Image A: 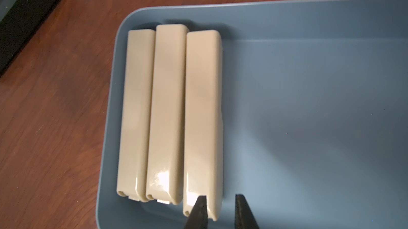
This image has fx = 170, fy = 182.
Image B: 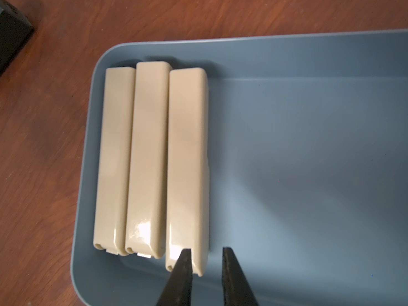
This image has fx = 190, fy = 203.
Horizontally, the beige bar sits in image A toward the left.
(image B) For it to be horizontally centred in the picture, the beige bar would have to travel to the right.
